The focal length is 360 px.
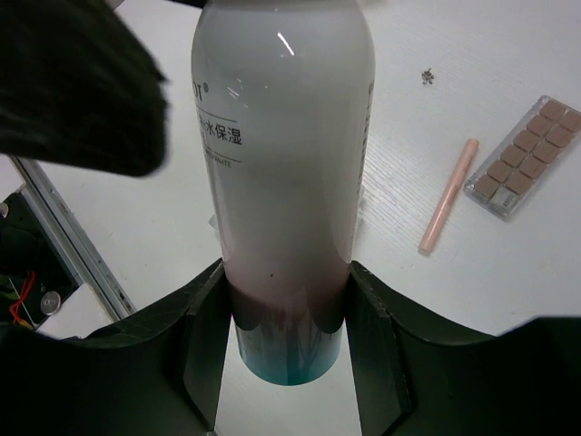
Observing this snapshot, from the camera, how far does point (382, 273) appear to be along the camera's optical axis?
0.364 metres

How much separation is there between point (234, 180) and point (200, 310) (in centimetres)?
3.5

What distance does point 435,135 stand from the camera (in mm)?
391

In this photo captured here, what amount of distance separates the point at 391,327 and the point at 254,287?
4.4 centimetres

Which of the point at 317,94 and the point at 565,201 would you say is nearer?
the point at 317,94

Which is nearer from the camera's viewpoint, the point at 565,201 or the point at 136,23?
the point at 565,201

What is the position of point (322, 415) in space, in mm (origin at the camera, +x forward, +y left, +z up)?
(341, -34, -191)

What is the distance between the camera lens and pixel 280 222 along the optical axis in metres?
0.092

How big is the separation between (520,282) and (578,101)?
0.200 m

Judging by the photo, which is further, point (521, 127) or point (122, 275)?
point (122, 275)

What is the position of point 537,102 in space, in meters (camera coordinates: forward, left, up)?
(0.366, -0.259, 0.118)

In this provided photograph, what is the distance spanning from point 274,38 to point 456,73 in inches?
16.11

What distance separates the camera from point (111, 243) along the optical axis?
0.458 m

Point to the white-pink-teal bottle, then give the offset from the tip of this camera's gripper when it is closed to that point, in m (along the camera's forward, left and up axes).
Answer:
[286, 136], offset (-0.071, 0.000, 0.038)

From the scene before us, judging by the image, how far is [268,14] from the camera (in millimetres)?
69

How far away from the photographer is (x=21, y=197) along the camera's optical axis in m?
0.512

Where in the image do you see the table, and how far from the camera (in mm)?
[508,300], 329 mm

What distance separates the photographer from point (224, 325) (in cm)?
12.6

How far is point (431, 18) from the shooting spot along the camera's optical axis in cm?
43.3
